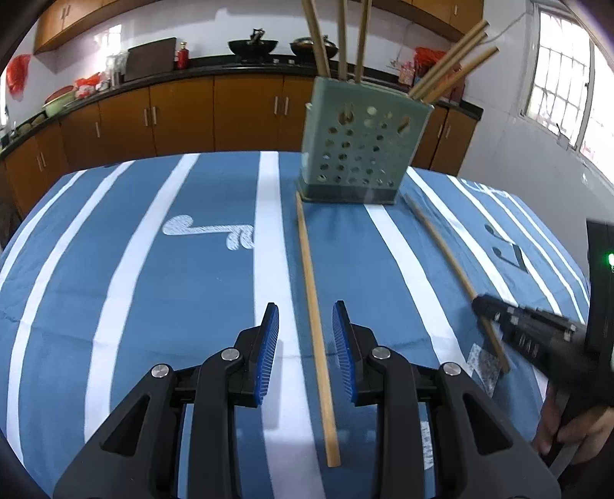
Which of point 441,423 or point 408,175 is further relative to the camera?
point 408,175

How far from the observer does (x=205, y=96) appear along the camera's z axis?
0.98m

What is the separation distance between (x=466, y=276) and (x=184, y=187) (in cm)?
35.1

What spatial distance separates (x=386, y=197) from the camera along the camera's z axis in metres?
0.29

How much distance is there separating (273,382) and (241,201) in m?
0.20

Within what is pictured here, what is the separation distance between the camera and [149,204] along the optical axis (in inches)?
9.24

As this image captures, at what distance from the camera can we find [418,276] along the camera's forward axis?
0.679 ft

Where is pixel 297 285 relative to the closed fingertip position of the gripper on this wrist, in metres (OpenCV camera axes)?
(-0.006, -0.007, 0.054)

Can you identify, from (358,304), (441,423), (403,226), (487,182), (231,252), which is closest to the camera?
(441,423)

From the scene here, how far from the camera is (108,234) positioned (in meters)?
0.19

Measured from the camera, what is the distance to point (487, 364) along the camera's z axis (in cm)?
14.0

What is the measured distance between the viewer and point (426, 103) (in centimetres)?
19.5

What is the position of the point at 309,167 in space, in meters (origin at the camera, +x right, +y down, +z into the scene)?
(0.003, -0.088, 0.244)

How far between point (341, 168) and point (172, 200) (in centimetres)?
19.9

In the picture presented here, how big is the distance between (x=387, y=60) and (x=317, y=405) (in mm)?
2190

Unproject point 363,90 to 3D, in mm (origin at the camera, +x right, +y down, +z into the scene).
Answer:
(53, -148, 181)

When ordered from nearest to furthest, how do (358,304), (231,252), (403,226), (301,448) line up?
(301,448) → (358,304) → (231,252) → (403,226)

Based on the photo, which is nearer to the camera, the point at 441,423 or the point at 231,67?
the point at 441,423

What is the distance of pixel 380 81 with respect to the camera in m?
1.15

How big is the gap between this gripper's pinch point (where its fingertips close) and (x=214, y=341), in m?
0.07

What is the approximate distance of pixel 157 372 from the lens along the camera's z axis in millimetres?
62

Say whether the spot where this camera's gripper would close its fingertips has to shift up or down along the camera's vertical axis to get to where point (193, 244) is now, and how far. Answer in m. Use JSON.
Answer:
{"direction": "up", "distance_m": 0.039}

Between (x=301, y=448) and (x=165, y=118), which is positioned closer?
(x=301, y=448)

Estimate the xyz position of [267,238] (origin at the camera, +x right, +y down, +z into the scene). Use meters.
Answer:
(-0.036, -0.010, 0.219)

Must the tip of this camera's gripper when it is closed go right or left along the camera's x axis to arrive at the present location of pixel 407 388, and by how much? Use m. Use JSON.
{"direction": "right", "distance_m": 0.031}

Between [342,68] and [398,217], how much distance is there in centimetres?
18.4
